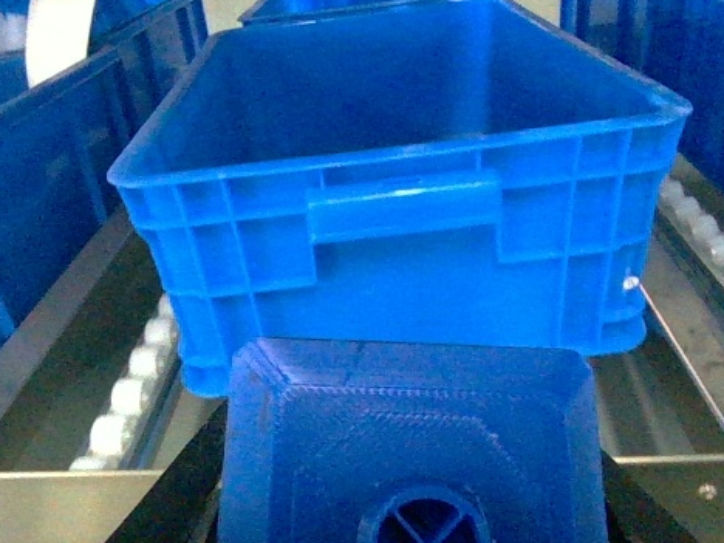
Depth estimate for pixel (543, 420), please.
about 6.6 centimeters
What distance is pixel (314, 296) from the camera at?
about 37.1 centimeters
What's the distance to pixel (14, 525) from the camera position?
about 37.2 centimeters
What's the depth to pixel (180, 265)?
about 35.7 centimeters
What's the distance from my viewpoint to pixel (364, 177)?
about 32.7 centimeters
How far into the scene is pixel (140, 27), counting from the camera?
about 78.2 centimeters
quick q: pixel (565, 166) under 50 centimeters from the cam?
yep
